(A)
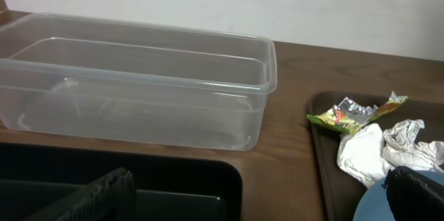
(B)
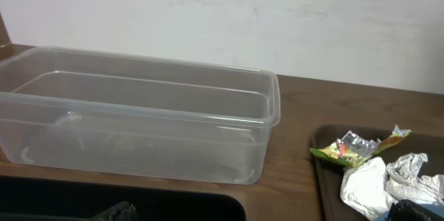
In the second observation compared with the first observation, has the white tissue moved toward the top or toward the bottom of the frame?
toward the bottom
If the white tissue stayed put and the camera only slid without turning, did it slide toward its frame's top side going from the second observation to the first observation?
no
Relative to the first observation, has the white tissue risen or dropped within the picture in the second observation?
dropped
